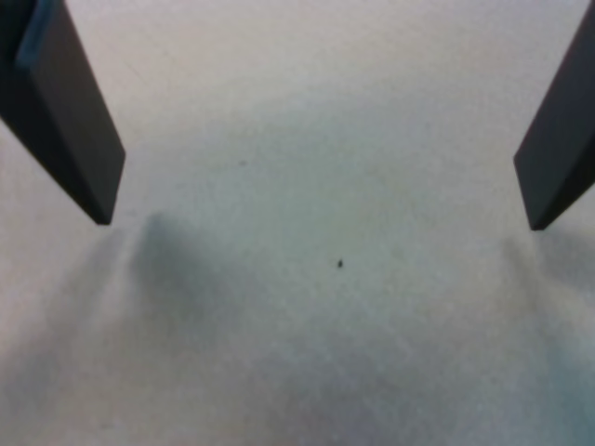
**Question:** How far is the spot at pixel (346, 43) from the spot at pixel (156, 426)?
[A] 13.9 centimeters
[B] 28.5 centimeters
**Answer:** A

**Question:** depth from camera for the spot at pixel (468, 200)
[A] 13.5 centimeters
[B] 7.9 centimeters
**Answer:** A

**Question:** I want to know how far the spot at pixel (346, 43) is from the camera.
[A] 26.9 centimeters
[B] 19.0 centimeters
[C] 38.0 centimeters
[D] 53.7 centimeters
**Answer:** B

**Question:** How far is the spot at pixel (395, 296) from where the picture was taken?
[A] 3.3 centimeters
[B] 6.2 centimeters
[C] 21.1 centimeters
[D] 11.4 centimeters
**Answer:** D

